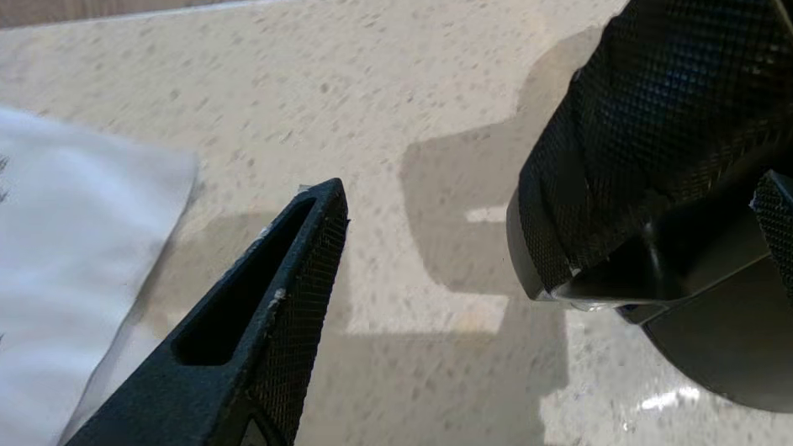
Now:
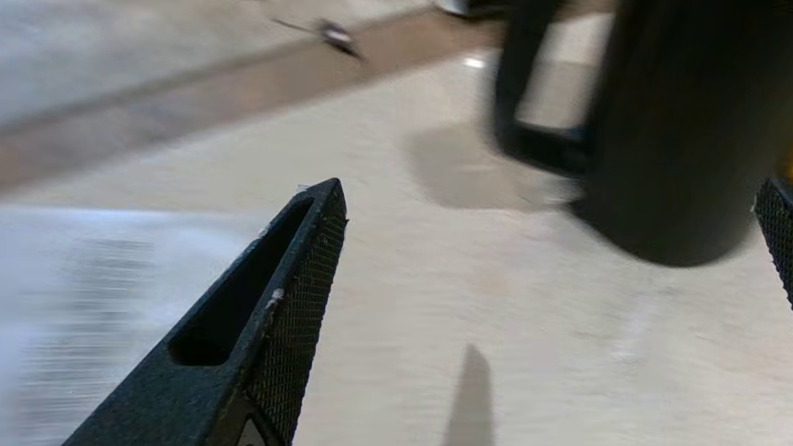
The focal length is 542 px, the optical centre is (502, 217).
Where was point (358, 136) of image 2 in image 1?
[344, 61]
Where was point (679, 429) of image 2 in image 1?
out of view
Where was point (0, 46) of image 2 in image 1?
out of view
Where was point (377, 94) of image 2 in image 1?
[388, 2]
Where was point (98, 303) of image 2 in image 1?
out of view
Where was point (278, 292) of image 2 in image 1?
on the gripper
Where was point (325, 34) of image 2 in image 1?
out of view
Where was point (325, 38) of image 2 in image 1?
out of view
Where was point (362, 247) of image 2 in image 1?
hidden
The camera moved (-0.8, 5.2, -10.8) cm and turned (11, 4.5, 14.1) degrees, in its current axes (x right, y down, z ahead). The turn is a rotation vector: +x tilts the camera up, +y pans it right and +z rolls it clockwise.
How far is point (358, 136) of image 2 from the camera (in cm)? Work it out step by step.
In image 1: (344, 61)
Lens distortion: small
With the camera's turn undone = (344, 61) rotated by (-11, -4.5, -14.1) degrees = (281, 213)
Shift in x = 281 − 358 = -77 px
Pixels from centre = 281 − 502 = -221 px
Depth = (focal length × move right − pixels from centre × move ahead) / shift = (542 × (-0.8) − (-221) × (-10.8)) / (-77) = (-433.6 − 2386.8) / (-77) = -2820.4 / (-77) = 36.6 cm
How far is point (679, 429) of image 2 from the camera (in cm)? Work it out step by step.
In image 1: out of view, so can't triangulate
Depth ≈ 27.1 cm
